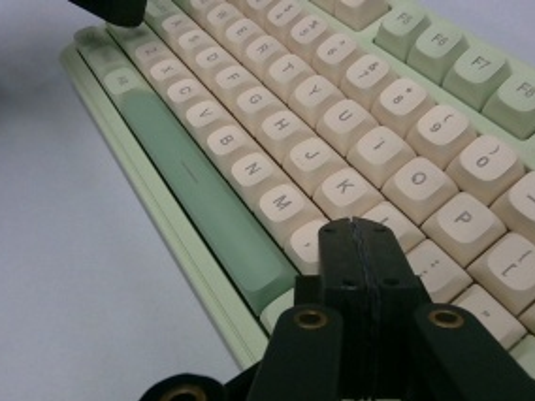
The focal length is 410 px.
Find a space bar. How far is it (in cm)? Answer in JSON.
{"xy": [257, 266], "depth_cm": 12.6}
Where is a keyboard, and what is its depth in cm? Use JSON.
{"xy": [294, 113], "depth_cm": 16.1}
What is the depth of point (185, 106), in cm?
16.9
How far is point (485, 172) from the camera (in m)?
0.123
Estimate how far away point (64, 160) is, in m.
0.206
